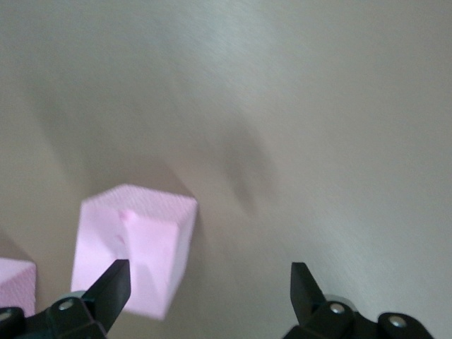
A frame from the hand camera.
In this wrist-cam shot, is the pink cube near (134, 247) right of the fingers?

No

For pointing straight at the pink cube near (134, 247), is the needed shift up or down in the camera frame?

Up

